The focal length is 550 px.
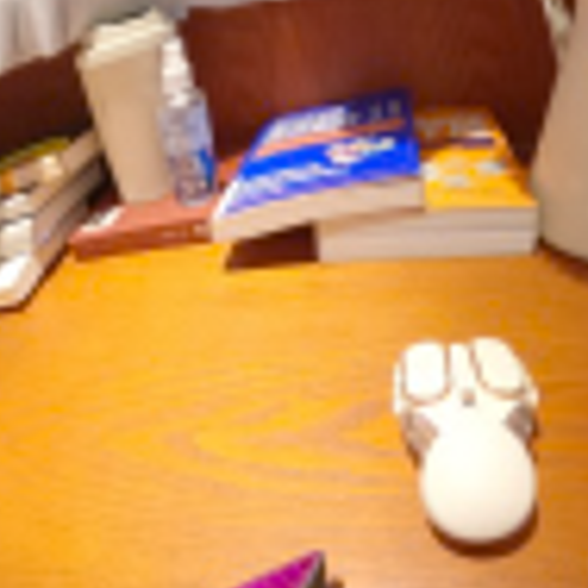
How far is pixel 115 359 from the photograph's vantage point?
0.344 metres

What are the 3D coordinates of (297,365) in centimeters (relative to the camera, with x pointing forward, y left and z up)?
(30.5, -0.1, -3.9)

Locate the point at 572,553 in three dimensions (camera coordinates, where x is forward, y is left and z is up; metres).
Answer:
(0.180, -0.106, -0.104)

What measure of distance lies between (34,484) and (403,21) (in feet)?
1.550

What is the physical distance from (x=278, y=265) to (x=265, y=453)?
0.166m

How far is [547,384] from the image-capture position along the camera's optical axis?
0.842 ft

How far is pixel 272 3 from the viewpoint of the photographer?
0.471 metres

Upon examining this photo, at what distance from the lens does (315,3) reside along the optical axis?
467 mm

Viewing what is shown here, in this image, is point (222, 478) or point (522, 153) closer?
point (222, 478)

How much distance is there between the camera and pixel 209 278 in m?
0.399

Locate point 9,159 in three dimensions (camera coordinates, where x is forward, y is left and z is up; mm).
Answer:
(498, 309, 142)

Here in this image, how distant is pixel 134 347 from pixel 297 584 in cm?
24.1

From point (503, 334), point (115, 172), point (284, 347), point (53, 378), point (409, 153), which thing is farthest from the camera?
point (115, 172)

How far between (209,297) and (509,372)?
219 millimetres

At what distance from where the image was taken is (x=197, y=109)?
407 mm

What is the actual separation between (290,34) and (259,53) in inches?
1.39

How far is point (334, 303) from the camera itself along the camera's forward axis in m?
0.345

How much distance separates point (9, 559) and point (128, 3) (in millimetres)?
409

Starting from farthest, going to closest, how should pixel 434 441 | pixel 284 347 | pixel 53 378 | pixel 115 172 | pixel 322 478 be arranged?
pixel 115 172
pixel 53 378
pixel 284 347
pixel 322 478
pixel 434 441

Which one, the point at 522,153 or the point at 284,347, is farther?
the point at 522,153

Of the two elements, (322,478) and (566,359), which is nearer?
(322,478)

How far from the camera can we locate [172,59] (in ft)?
1.266

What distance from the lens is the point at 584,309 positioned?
0.298m
